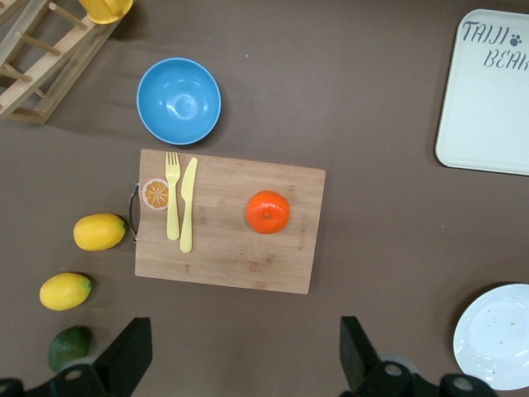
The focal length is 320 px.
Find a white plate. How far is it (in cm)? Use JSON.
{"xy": [496, 335], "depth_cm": 63.7}
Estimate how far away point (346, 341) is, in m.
0.135
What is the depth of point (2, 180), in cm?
57.9
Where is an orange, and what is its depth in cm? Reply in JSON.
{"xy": [268, 212], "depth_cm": 52.5}
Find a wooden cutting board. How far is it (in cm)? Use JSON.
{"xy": [232, 257], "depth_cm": 59.7}
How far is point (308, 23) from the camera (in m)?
0.545
